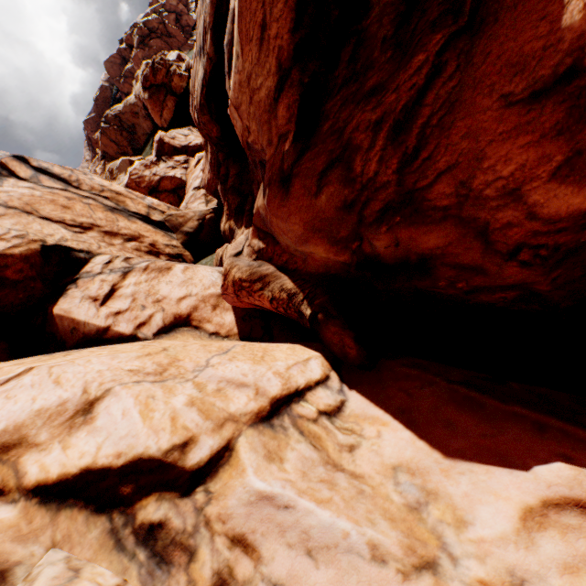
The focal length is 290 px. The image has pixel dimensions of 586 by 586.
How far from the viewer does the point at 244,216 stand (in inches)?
531

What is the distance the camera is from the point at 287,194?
7336mm

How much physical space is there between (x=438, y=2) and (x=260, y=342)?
8.84 meters

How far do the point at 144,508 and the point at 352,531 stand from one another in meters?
3.73

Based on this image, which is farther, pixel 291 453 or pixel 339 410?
pixel 339 410

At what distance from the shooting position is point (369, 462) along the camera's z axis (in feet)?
18.3

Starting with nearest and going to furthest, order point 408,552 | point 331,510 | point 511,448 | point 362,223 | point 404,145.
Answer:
point 408,552 → point 511,448 → point 331,510 → point 404,145 → point 362,223

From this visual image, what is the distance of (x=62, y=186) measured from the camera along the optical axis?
58.9ft

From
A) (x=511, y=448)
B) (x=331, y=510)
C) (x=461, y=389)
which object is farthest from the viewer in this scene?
(x=461, y=389)

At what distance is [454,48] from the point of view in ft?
15.1

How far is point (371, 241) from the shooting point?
6.69m

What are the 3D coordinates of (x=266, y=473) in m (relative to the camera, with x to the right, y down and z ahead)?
(-0.51, 3.56, 5.77)

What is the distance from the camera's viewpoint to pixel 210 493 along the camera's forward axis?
5.35 m

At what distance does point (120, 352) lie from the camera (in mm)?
9461

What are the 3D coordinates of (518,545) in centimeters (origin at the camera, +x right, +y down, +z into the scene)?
(284, 317, 368)

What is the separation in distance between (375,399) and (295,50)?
7556mm

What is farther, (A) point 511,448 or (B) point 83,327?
(B) point 83,327

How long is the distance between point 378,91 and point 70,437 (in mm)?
9379

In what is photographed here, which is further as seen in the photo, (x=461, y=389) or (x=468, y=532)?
(x=461, y=389)

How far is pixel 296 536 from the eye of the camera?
14.4 feet

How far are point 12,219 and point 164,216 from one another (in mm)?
9602

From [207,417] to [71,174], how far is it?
20.6 metres

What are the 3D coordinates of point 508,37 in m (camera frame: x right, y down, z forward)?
(2.91, -3.45, 3.96)
